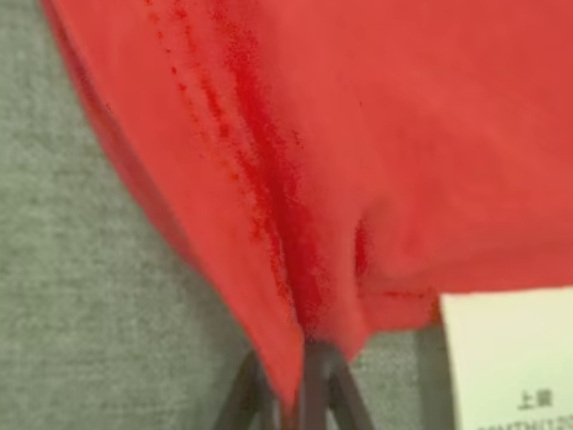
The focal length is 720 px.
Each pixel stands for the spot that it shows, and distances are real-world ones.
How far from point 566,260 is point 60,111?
0.078 meters

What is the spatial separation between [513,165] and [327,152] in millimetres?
33

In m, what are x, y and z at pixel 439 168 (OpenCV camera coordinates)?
(0.022, -0.007, 0.106)

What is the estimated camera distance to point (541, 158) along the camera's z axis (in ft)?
0.379

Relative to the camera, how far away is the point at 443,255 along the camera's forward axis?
0.103 metres

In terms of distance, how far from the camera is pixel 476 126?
0.362 ft

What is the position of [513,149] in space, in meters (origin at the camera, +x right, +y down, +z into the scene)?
(0.035, -0.010, 0.113)

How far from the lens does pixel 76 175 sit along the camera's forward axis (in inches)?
3.41

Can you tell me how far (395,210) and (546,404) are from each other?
0.036 m

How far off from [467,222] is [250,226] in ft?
0.108

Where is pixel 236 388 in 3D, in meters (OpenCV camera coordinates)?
(-0.006, 0.022, 0.087)

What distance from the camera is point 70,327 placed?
0.274ft

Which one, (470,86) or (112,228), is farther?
(470,86)

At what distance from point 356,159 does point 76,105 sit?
37mm

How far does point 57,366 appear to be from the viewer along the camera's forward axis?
0.082 meters

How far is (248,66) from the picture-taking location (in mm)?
98

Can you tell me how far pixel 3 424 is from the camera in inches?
3.14

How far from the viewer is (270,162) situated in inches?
3.83
